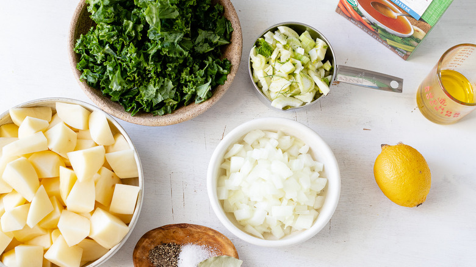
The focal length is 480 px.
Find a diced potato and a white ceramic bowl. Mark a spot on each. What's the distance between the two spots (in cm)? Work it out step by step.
Diced potato: pixel (30, 113), depth ≈ 55.8 cm
White ceramic bowl: pixel (317, 154), depth ≈ 58.9 cm
Offset across the image ≈ 34.0 cm
Depth offset = 58.9 - 55.8 = 3.1 cm
Total distance = √(offset across the image² + depth offset²) = √(34.0² + 3.1²) = 34.1 cm
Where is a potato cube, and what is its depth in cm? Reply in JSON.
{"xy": [22, 177], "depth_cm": 51.9}
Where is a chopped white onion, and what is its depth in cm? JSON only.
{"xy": [271, 183], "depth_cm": 55.8}
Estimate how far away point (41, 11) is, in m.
0.636
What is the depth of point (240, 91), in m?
0.631
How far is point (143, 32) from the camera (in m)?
0.553
